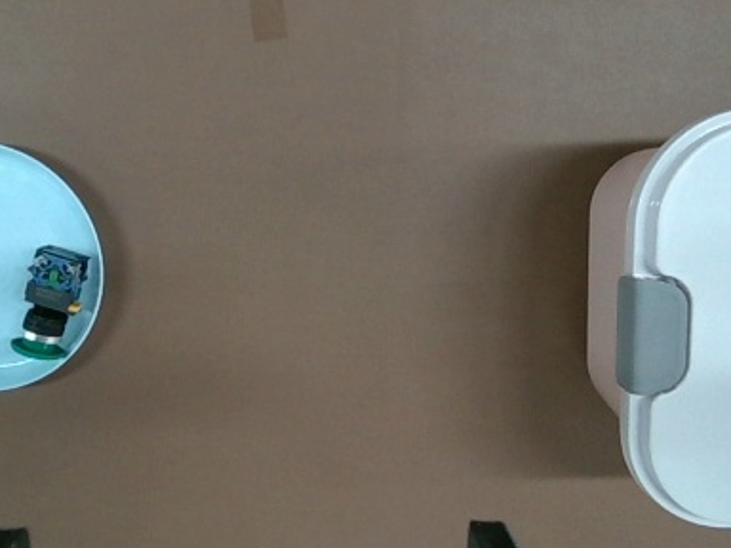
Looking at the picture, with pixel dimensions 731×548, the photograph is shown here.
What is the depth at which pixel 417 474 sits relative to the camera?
1.911 ft

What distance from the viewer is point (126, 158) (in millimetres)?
525

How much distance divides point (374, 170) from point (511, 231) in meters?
0.111

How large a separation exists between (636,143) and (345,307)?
0.796 feet

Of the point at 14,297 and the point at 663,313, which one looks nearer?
the point at 663,313

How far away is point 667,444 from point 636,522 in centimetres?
21.0

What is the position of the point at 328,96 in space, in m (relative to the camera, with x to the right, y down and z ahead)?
(-0.027, -0.128, 0.528)

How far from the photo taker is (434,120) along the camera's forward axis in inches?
21.12

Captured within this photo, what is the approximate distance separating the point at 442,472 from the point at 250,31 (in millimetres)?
363

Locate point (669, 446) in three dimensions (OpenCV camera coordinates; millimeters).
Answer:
(166, 95, 423)

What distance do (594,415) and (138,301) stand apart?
35.9 cm

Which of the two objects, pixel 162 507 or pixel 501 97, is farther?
pixel 162 507

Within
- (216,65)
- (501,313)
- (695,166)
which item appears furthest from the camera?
(501,313)

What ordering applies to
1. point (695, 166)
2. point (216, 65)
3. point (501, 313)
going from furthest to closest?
point (501, 313), point (216, 65), point (695, 166)

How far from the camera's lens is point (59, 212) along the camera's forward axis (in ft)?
1.719

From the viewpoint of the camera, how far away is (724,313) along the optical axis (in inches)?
16.24

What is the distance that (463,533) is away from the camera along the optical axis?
59.3cm

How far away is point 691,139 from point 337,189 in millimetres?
238

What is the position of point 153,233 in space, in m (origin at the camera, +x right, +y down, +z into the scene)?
(-0.158, -0.030, 0.536)

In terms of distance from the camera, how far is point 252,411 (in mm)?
565

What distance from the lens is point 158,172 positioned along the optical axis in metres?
0.528

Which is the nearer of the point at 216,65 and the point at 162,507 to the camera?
the point at 216,65

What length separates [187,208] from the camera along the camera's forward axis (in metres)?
0.535
